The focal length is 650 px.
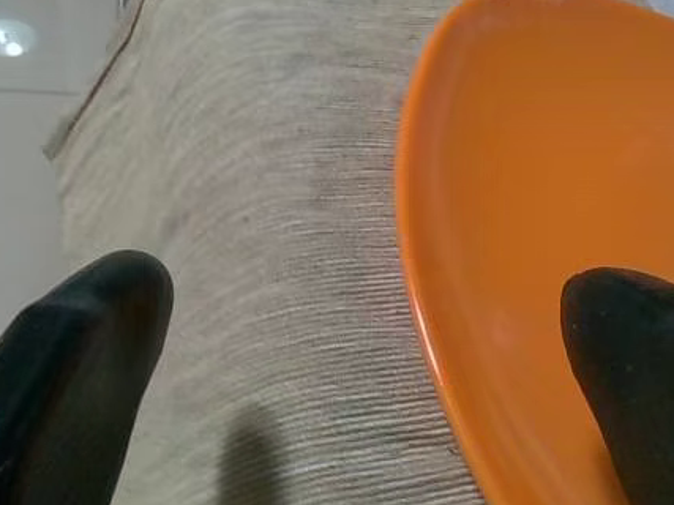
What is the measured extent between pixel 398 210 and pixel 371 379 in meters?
0.040

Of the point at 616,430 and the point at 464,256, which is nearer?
the point at 616,430

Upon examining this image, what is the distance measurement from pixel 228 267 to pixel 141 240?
68 millimetres

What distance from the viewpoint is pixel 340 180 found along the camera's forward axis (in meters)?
0.154

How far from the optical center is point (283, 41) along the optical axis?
0.182 metres

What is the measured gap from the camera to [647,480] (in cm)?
8.3

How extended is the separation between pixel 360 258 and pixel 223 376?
39mm

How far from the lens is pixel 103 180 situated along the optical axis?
250 millimetres

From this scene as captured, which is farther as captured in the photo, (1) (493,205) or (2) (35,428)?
(1) (493,205)

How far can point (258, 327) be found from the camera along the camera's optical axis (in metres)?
0.133

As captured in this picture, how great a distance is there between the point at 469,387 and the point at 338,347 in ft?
0.086

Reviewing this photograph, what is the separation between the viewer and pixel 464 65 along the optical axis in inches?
6.78

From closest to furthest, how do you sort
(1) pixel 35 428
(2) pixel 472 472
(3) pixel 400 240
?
(1) pixel 35 428 → (2) pixel 472 472 → (3) pixel 400 240

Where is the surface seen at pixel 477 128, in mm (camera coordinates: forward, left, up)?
(166, -36, 32)

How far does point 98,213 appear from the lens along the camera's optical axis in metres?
0.247

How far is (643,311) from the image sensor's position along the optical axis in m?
0.084

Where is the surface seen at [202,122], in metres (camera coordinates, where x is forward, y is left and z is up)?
(0.173, 0.037, 0.036)

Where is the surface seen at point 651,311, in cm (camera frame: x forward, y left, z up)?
(8.3, -4.0, -0.8)

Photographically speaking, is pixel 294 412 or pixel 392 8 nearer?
pixel 294 412

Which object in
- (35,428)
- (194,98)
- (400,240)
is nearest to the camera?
(35,428)

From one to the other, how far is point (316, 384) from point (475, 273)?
4.4 centimetres

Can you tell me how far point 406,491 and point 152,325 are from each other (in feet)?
0.181

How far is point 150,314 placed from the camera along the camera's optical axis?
0.307 feet
